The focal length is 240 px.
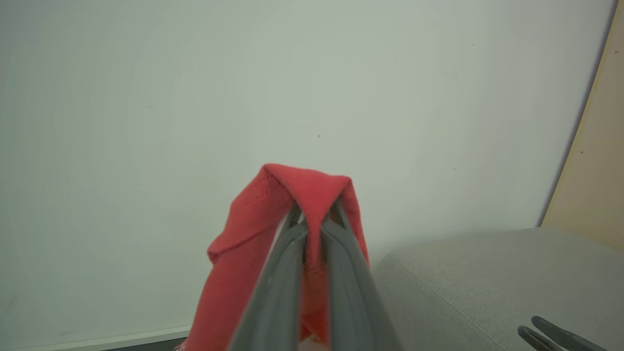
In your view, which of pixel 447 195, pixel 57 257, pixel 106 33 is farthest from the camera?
pixel 447 195

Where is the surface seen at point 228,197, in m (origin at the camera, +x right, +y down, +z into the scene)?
(-0.199, 0.026, 0.545)

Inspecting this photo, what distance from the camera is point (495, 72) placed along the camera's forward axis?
0.749 meters

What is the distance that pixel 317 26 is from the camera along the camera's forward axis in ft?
1.678

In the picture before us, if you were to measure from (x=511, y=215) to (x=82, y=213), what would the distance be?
1.524m

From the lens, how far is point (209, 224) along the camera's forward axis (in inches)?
21.50

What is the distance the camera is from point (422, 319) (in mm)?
493

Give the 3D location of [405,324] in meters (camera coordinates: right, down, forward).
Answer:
(0.203, 0.311, 0.518)

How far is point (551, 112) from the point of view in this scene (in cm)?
95.1

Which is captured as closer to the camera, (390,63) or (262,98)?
(262,98)

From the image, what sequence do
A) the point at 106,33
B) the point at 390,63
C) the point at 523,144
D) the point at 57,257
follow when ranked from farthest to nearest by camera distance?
the point at 523,144
the point at 390,63
the point at 57,257
the point at 106,33

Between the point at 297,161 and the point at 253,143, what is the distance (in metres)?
0.116

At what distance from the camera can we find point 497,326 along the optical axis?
16.19 inches

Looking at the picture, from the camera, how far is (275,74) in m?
0.509

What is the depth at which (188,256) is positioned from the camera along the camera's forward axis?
54.6 cm

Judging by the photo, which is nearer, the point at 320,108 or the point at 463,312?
the point at 463,312

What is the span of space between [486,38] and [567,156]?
83.3 centimetres

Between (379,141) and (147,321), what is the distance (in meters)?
0.753

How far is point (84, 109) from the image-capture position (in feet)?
1.308

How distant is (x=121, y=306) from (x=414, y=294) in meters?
0.671

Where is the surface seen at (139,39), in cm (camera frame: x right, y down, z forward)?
(-31.4, -26.3, 40.2)

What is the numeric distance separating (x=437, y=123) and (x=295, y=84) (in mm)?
466
